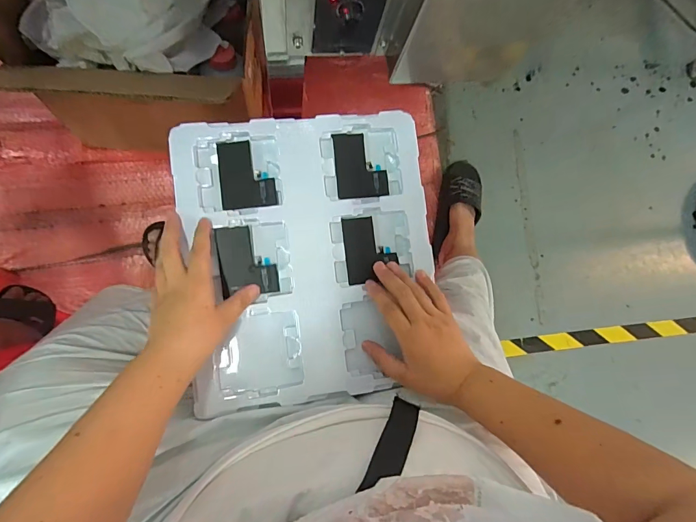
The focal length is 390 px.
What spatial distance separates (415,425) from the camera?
33.2cm

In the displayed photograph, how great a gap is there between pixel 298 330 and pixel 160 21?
0.54 m

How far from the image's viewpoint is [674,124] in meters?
1.14

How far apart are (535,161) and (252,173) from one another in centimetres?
88.6

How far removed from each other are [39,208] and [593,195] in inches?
53.70

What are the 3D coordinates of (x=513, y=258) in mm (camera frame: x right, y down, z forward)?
(442, -6, 1050)

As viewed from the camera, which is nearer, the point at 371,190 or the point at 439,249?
the point at 371,190

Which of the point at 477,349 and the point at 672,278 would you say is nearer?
the point at 477,349

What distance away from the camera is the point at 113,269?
2.967 feet

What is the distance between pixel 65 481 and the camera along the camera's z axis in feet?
0.82

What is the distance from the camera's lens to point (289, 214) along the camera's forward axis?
17.46 inches

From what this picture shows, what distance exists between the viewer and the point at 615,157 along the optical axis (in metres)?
1.10

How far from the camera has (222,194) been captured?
44.1 cm

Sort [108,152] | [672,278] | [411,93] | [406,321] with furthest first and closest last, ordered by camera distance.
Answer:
[672,278]
[411,93]
[108,152]
[406,321]

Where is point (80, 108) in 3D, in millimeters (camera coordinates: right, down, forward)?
(-496, -284, 732)

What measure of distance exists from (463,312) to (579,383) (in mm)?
692

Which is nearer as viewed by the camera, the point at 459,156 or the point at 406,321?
the point at 406,321

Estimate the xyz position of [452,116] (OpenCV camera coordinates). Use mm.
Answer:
(278, -386, 1053)

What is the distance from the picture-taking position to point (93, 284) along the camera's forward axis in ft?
2.89

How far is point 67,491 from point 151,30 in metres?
0.64

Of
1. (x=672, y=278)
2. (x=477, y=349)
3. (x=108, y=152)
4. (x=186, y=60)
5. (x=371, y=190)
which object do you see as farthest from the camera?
(x=672, y=278)

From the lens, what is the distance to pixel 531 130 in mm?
1069

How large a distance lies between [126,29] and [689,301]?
147.8 cm
